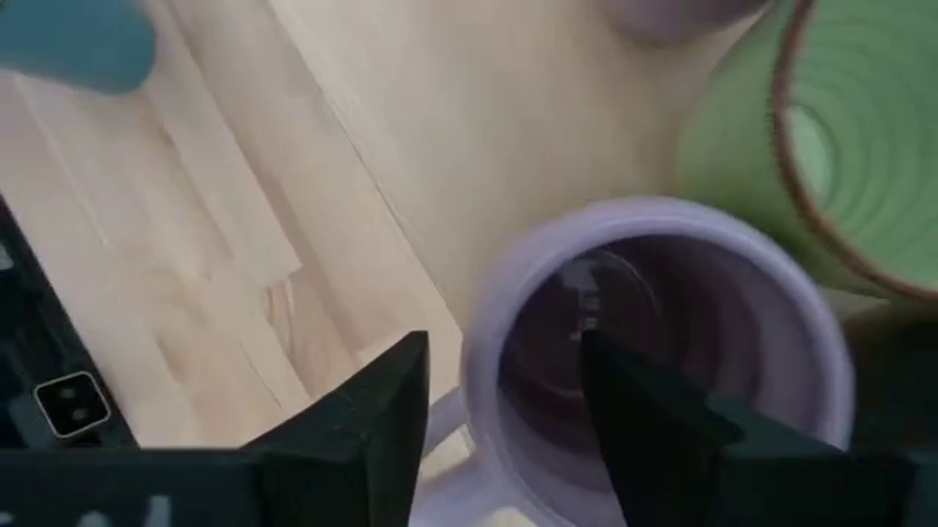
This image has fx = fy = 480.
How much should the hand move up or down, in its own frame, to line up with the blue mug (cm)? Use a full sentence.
The up/down offset of the blue mug from the tool axis, in the gripper's frame, is 8.4 cm up.
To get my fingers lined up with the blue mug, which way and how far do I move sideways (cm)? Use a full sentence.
The lateral offset of the blue mug from the gripper fingertips is 26.0 cm to the left.
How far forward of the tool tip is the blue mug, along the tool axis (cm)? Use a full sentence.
Along the gripper's pointing direction, the blue mug lies ahead of the fingertips by 24.0 cm.
